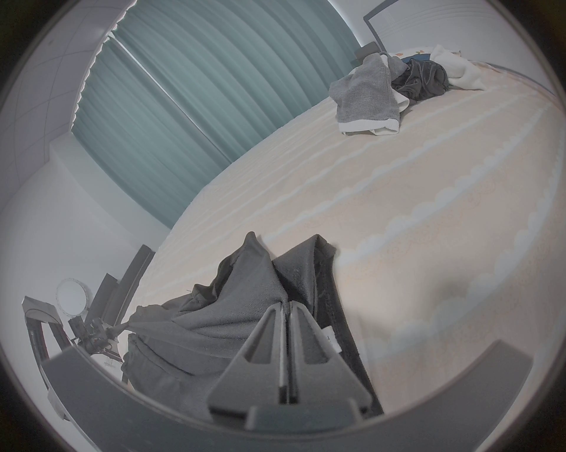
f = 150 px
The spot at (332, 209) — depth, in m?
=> About 0.174 meters.
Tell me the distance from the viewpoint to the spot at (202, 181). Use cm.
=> Roughly 164.8 centimeters from the viewpoint.
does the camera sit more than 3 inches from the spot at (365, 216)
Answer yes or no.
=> Yes.
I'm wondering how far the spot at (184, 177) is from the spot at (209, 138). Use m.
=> Just about 0.600 meters.
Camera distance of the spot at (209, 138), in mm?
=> Approximately 1301 millimeters.
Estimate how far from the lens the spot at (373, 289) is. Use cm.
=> 9.7 centimeters or so.
